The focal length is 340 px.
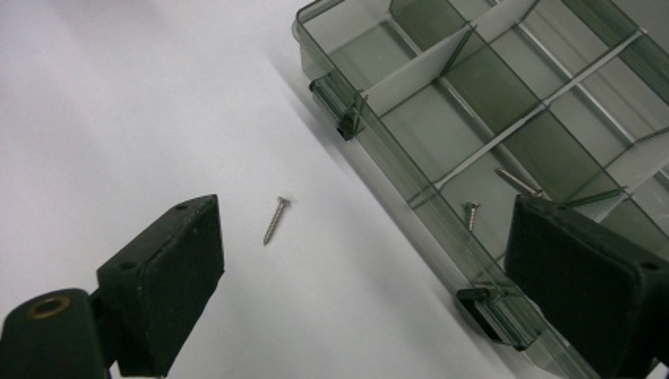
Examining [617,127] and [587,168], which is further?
[617,127]

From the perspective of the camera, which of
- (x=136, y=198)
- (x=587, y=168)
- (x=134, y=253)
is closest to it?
(x=134, y=253)

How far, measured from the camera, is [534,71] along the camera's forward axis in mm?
194

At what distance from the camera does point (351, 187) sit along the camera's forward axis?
17.4 cm

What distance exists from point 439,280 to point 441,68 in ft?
0.352

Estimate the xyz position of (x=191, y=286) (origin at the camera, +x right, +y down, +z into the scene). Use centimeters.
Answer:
(-3.2, 2.2, 7.8)

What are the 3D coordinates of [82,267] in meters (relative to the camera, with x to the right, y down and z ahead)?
(-0.117, 0.036, 0.159)

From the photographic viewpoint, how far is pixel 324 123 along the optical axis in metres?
0.182

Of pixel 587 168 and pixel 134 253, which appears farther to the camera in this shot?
pixel 587 168

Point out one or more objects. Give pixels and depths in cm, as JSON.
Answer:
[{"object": "single loose screw", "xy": [273, 220], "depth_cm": 16.7}]

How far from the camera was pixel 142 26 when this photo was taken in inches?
7.48

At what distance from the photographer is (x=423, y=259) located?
6.59 inches

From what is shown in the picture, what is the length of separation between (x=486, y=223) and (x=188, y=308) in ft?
0.479

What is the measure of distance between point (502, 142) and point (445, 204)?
75 millimetres

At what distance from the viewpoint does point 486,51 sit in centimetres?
15.2

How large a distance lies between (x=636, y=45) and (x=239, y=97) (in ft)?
0.634

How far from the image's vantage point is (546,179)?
16.9cm

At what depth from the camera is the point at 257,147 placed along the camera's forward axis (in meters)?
0.177
